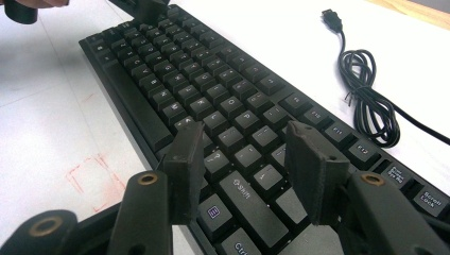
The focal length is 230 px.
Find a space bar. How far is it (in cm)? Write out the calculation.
Location: (156, 135)
Edges: (127, 111), (145, 99)
Size in pixels = √((145 − 127)² + (111 − 99)²) = 22 px
Actual size ≈ 1.7 cm
Distance from the camera = focal length × actual size ÷ size in pixels = 230 × 1.7 ÷ 22 = 17.8 cm
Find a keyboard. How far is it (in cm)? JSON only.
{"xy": [180, 78], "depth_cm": 20.1}
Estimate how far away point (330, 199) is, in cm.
7.4
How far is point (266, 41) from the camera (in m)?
0.266
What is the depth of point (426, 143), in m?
0.174
